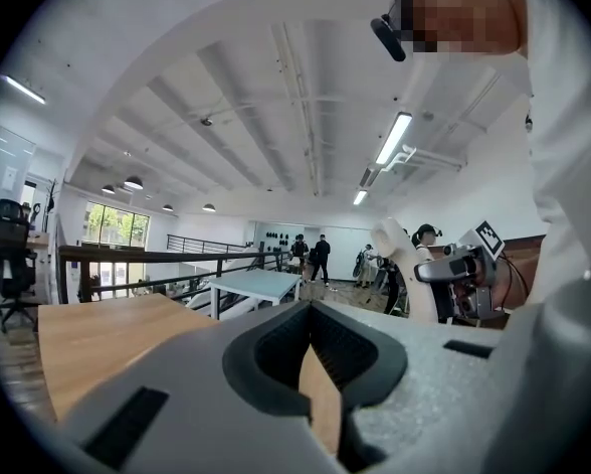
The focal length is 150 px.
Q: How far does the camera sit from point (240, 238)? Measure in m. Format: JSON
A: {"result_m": 6.00}
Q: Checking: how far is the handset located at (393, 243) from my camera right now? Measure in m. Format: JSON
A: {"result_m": 0.19}
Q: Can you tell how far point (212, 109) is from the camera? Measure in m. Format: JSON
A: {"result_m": 2.20}
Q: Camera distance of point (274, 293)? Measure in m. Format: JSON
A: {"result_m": 1.43}
